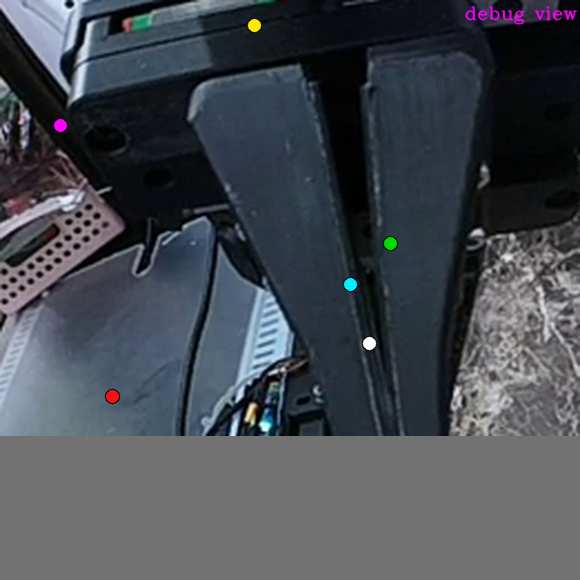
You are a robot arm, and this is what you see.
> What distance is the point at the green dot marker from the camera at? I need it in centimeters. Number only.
10.8
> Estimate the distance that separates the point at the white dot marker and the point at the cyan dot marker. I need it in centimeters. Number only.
0.9
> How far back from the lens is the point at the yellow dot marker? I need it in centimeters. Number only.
12.4
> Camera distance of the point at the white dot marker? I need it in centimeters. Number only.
10.9
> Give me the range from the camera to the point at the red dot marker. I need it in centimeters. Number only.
66.0
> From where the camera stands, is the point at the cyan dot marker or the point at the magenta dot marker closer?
point at the cyan dot marker
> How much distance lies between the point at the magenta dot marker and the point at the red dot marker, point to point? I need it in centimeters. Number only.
27.6
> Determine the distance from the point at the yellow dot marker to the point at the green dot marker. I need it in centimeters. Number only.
4.4
